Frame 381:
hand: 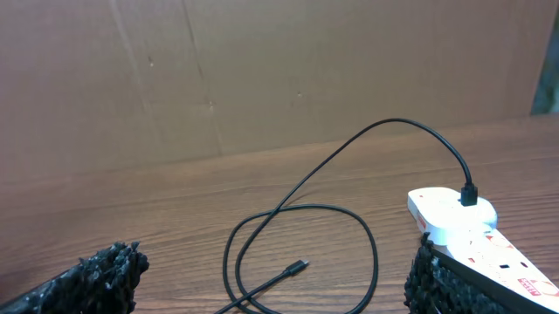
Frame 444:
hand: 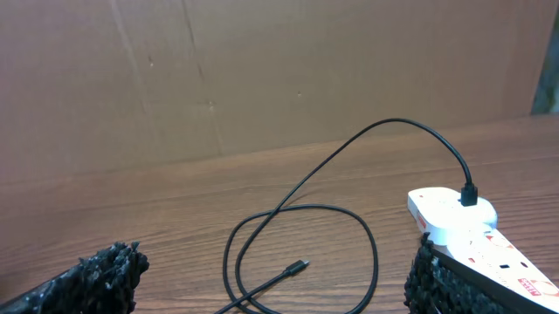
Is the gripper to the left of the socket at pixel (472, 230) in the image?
yes
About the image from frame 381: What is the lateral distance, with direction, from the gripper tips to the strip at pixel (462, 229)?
right by 18.1 centimeters
